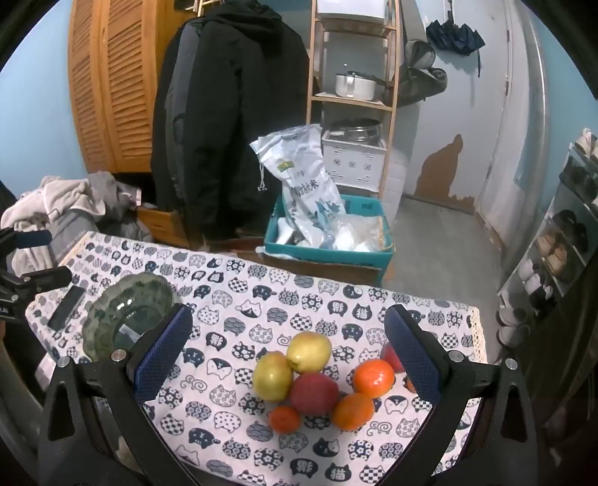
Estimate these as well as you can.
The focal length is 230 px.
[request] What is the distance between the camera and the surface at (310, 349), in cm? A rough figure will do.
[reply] About 32 cm from the camera.
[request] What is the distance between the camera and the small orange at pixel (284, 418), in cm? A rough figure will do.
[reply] About 25 cm from the camera.
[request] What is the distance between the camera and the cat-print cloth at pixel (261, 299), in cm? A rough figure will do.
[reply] About 44 cm from the camera.
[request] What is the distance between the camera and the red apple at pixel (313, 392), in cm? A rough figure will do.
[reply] About 26 cm from the camera.
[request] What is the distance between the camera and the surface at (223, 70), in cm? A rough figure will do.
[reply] About 50 cm from the camera.
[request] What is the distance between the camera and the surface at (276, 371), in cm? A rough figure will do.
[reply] About 29 cm from the camera.
